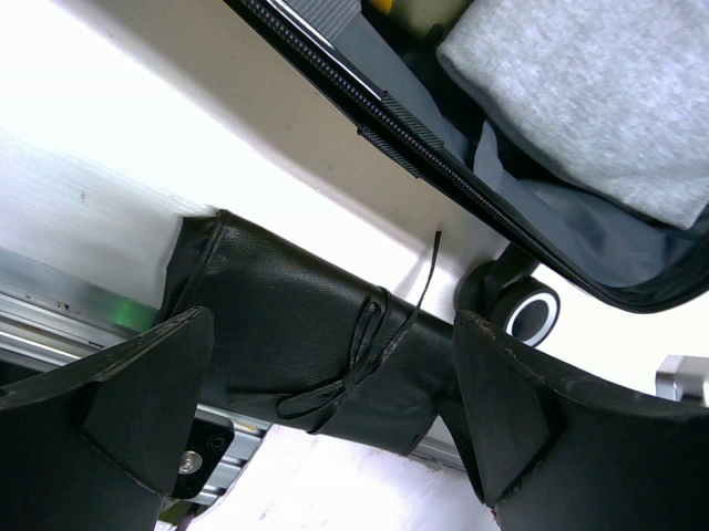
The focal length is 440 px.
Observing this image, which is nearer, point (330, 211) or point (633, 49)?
point (633, 49)

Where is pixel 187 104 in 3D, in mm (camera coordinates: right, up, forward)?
(-86, 90, 235)

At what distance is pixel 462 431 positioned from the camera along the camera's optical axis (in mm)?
322

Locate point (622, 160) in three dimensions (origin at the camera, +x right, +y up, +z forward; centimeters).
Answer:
(14.8, 5.8, 23.1)

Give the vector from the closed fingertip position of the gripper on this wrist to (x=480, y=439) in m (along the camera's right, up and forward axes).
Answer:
(0.042, -0.029, -0.033)

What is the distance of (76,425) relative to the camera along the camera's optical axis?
0.077 metres

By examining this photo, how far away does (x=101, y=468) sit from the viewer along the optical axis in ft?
0.276

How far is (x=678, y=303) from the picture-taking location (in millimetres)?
235

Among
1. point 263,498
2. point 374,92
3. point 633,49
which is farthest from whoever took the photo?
point 263,498

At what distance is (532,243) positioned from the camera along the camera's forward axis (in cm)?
18.6

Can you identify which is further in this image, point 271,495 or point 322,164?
point 271,495

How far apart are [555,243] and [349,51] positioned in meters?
0.134

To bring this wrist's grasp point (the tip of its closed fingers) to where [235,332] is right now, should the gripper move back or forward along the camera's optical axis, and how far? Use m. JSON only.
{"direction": "forward", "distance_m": 0.120}

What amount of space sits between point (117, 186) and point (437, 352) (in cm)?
23.6

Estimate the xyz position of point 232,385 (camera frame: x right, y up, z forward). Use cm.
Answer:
(-7.4, -7.6, 28.3)

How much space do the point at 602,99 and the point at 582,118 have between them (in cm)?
1.2

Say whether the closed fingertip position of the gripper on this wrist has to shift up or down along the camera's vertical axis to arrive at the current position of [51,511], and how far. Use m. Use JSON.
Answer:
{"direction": "down", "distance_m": 0.025}

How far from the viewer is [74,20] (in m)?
0.208

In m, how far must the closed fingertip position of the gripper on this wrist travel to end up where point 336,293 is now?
0.132

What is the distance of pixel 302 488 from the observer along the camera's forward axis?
35.4cm

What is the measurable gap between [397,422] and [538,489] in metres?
0.278

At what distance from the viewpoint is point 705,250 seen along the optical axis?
24.0 cm

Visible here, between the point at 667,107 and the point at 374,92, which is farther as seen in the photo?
the point at 667,107

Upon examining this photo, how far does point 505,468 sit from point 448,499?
0.366 m

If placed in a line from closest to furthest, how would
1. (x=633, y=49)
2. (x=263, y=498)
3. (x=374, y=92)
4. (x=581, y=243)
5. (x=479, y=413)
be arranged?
(x=479, y=413), (x=374, y=92), (x=633, y=49), (x=581, y=243), (x=263, y=498)

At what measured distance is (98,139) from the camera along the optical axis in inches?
8.98

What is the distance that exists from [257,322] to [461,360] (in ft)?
0.535
